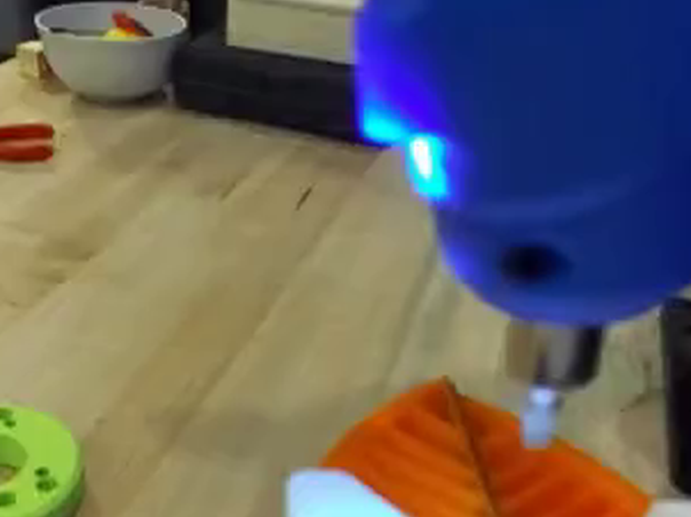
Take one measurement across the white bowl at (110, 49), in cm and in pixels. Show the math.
Real span ~ 12.4 cm
Edges: (44, 51), (172, 51)
Apparent span = 172 - 44 = 128 px
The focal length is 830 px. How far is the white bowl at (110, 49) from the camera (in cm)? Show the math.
Depth = focal length * real span / apparent span = 830 * 12.4 / 128 = 80.4 cm
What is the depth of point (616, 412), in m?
0.477
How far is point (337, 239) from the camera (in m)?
0.634
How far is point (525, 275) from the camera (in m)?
0.088
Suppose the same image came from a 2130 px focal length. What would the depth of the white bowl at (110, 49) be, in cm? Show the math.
Depth = focal length * real span / apparent span = 2130 * 12.4 / 128 = 206.3 cm
